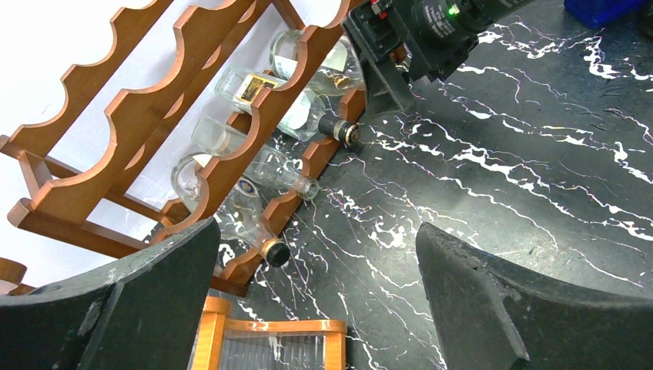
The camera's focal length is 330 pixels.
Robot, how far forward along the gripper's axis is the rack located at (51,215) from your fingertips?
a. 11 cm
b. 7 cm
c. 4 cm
b.
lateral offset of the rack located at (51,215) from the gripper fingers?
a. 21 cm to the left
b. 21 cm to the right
a.
